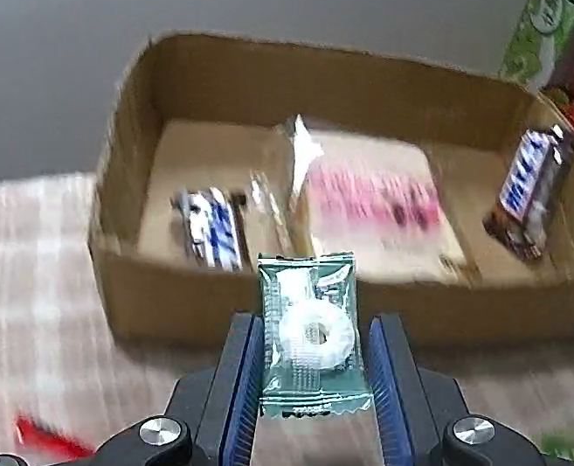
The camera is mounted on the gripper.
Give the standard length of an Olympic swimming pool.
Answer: 50 metres
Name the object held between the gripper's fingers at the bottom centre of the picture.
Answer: A wrapped mint candy
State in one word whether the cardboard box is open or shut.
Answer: Open
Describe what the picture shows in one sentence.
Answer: A gripper holds a wrapped ring-shaped sweet in front of a cardboard box with several packaged items inside, on a checked surface.
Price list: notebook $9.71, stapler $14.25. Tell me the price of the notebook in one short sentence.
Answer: The notebook costs $9.71.
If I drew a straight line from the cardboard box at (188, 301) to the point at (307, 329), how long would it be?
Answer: 8.5 centimeters
